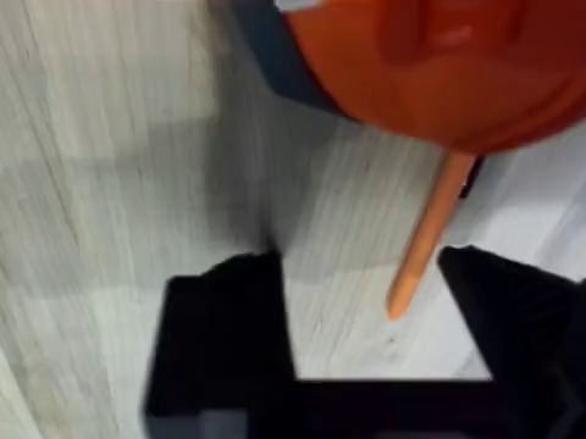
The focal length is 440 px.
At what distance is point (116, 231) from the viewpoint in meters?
0.177

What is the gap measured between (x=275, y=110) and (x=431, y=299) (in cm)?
15.4

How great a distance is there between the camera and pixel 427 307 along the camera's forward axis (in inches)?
10.28

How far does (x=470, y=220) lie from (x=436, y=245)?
20mm

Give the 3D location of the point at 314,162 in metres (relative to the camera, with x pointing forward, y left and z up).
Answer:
(0.178, -0.008, 0.022)

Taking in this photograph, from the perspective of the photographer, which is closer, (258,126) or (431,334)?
(258,126)

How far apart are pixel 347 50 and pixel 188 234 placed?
0.375ft

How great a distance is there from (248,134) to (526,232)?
0.157 metres

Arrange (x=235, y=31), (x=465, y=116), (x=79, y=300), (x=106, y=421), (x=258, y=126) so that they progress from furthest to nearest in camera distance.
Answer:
(x=106, y=421) → (x=79, y=300) → (x=258, y=126) → (x=235, y=31) → (x=465, y=116)

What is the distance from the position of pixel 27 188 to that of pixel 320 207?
0.115 meters

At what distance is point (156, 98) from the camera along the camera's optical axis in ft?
0.478

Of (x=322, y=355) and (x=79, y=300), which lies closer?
(x=79, y=300)

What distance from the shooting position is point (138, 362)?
0.237 metres

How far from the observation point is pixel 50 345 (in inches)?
8.37

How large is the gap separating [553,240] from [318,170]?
0.145 meters

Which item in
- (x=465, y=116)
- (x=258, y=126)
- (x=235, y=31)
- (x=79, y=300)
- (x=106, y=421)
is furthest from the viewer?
(x=106, y=421)

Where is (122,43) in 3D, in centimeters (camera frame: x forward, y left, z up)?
(13.2, 5.2, 5.4)

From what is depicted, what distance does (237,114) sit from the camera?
0.156 meters

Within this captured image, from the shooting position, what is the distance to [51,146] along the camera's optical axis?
0.148 meters

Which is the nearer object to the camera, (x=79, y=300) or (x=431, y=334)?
(x=79, y=300)

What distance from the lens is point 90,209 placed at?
0.168 m

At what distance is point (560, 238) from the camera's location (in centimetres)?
24.5

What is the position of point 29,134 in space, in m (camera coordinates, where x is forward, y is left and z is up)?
(0.143, 0.088, 0.029)
